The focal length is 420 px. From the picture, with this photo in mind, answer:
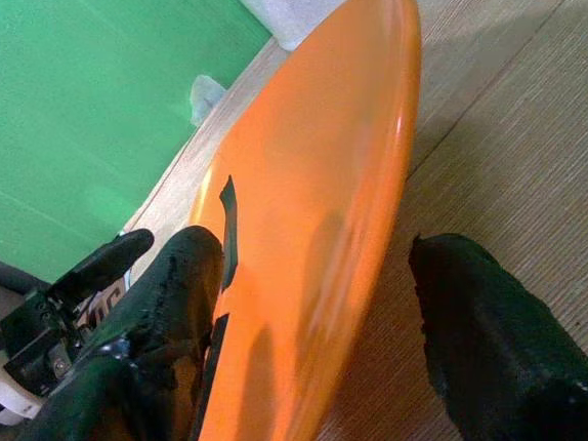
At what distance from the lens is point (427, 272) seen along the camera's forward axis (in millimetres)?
89

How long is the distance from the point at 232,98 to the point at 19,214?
22.7cm

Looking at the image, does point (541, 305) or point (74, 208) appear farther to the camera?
point (74, 208)

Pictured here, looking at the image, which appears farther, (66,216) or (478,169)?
(66,216)

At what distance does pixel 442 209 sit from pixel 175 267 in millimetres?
99

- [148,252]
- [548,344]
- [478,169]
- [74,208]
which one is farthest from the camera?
[74,208]

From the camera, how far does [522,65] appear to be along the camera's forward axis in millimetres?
153

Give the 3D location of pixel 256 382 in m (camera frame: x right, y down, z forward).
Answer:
(-0.009, 0.040, 0.103)

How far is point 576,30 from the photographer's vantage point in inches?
5.71

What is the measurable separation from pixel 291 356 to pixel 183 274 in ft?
0.090

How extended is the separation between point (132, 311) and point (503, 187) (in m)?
0.116

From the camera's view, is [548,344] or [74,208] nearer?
[548,344]

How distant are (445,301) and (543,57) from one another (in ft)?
0.381

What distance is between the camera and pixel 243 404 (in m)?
0.106

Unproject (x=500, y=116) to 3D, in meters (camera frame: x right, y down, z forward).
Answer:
(0.073, -0.037, 0.147)

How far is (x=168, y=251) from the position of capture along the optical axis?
0.282 ft

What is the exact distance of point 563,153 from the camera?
0.125m

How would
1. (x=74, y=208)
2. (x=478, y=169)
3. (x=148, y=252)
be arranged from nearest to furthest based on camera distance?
(x=478, y=169) < (x=148, y=252) < (x=74, y=208)

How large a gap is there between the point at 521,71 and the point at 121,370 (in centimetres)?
16.1

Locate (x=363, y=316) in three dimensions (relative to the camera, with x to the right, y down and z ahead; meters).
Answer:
(0.011, 0.016, 0.070)

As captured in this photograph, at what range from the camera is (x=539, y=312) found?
68mm

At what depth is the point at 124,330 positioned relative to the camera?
63mm

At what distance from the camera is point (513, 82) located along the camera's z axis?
151 mm
